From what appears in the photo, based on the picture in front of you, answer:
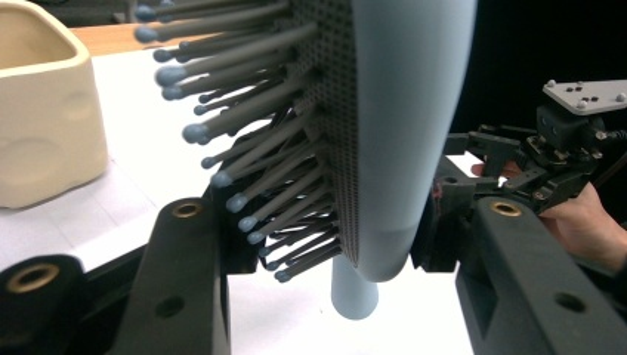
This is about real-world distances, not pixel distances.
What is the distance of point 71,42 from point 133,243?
14.0cm

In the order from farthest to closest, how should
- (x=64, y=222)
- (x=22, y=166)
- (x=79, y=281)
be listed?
(x=64, y=222) → (x=22, y=166) → (x=79, y=281)

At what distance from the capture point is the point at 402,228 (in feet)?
0.263

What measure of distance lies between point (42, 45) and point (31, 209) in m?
0.116

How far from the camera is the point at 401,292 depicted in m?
0.287

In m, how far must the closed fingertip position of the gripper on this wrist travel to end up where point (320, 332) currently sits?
0.178

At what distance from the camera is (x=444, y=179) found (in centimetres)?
8.5

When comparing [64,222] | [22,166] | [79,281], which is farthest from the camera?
[64,222]

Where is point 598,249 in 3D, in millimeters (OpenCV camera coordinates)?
(265, 67, 297)

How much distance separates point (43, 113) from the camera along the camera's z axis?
7.41 inches

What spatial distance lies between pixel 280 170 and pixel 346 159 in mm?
16

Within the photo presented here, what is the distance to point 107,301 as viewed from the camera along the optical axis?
65 mm

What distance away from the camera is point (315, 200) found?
8.1 centimetres

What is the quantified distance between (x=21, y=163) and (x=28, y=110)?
0.039 m

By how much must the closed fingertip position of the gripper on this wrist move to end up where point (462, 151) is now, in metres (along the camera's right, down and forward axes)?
(0.150, -0.023, 0.227)

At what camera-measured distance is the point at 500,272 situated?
0.207 feet

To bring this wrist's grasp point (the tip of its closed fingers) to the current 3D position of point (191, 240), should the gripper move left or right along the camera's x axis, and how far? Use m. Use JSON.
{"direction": "left", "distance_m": 0.031}

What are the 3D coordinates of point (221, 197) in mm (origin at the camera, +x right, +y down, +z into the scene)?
(-24, 5, 83)

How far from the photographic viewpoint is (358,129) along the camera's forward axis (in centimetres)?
6.1

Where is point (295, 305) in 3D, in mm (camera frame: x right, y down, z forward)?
(-15, 98, 247)

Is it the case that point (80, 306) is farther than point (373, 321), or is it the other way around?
point (373, 321)

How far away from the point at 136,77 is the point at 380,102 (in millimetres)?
387

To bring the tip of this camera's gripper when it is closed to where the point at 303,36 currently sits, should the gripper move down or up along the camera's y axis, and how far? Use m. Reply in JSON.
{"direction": "up", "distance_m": 0.021}

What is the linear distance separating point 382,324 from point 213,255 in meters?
0.233

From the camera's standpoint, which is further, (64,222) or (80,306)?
(64,222)

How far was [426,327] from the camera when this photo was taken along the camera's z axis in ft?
0.888

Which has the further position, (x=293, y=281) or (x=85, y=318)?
(x=293, y=281)
